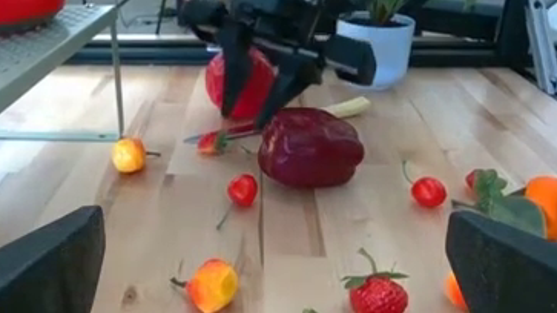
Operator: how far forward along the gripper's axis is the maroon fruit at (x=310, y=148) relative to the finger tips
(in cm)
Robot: 29.5
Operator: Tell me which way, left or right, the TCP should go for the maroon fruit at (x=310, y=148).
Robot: right
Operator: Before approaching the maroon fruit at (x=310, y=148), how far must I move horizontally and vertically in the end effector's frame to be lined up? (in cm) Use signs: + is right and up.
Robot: (5.4, -9.2)
